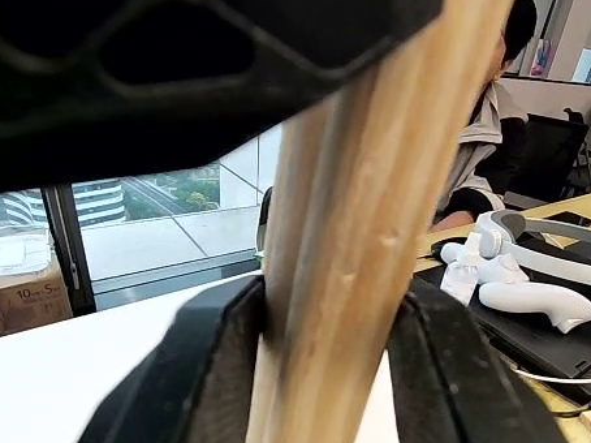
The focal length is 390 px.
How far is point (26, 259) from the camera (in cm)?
117.3
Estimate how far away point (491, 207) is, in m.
0.94
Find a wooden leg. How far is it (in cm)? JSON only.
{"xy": [344, 237], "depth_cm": 7.1}
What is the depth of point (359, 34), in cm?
4.9
